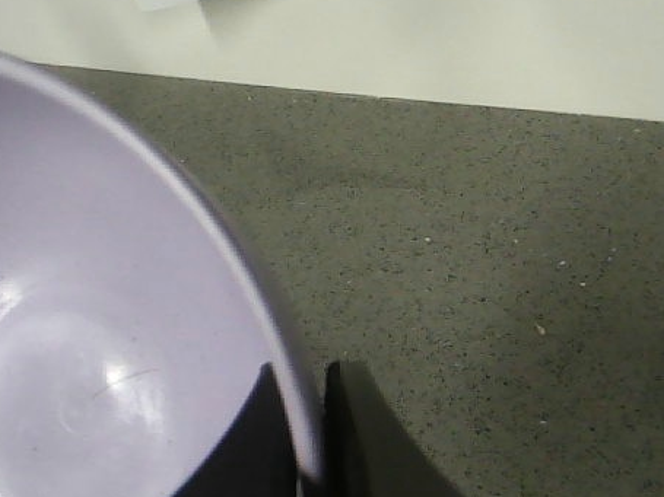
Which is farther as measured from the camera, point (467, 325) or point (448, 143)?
point (448, 143)

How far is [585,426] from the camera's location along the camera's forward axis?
0.392 metres

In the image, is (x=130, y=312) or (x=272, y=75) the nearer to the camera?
(x=130, y=312)

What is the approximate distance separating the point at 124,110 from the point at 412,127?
28.5 cm

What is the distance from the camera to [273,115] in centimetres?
62.1

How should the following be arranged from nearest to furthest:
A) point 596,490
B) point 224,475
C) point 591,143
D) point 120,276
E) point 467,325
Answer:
point 224,475
point 120,276
point 596,490
point 467,325
point 591,143

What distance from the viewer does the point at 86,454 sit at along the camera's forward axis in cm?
15.4

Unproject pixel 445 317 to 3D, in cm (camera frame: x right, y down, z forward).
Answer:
(7.1, 4.3, 45.4)

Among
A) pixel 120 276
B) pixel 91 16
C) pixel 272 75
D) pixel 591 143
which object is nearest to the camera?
pixel 120 276

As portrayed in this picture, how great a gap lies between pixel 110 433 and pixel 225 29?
1.711 ft

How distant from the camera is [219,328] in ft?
0.448

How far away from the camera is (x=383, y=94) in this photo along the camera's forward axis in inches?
23.61

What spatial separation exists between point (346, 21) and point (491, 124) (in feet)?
0.450

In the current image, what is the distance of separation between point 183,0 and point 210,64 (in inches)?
4.30

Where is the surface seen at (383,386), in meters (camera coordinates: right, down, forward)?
(0.031, 0.083, 0.434)

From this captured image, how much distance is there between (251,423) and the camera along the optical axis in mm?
94

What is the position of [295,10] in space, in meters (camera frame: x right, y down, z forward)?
(-0.029, -0.190, 0.570)

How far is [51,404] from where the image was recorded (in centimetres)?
15.5

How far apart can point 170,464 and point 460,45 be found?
44.7cm

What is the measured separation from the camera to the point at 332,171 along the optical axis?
1.837 ft

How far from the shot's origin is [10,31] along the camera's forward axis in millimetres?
753

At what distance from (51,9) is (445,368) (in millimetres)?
528

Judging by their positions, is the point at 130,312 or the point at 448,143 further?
the point at 448,143
